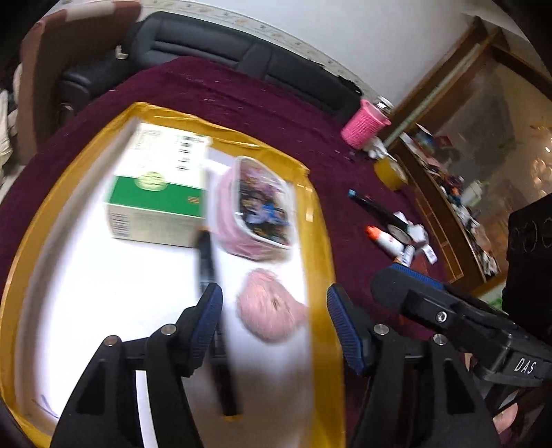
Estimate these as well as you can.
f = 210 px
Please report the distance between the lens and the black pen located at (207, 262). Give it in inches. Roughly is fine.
6 in from the camera.
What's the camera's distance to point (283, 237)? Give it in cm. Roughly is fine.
About 18 cm from the camera.
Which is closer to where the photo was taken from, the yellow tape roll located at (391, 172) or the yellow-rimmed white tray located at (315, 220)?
That would be the yellow-rimmed white tray.
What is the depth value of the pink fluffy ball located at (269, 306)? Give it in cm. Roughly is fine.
It's about 14 cm away.
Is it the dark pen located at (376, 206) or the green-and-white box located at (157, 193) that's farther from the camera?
The farther one is the dark pen.
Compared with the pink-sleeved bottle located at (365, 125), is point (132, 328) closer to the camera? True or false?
True
